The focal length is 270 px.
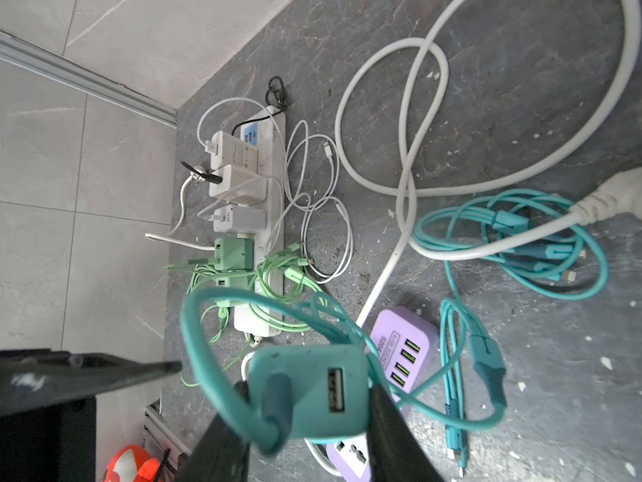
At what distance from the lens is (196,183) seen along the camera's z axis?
0.570 m

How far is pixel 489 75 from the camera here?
0.235 metres

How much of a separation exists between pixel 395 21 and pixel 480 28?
95mm

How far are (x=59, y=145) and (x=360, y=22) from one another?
67.3 cm

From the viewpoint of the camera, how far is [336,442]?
7.0 centimetres

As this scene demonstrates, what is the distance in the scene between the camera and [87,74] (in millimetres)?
595

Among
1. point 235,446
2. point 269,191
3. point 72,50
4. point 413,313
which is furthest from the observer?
point 72,50

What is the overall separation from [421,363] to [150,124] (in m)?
0.834

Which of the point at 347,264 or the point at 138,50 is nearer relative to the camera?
the point at 347,264

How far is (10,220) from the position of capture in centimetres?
51.1

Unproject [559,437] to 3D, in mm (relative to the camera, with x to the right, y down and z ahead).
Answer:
(162, 125, 189)

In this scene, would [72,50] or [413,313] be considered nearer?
[413,313]

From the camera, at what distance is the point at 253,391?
8.6 cm

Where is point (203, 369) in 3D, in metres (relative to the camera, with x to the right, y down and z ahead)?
(-0.030, 0.031, 0.067)

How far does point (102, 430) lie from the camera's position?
0.601 metres

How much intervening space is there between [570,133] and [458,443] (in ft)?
0.768

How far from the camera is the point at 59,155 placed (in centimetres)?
57.3

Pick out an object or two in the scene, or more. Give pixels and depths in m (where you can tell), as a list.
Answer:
- teal cable (197, 333)
- white power strip (272, 208): 0.367 m
- plug (309, 388): 0.087 m
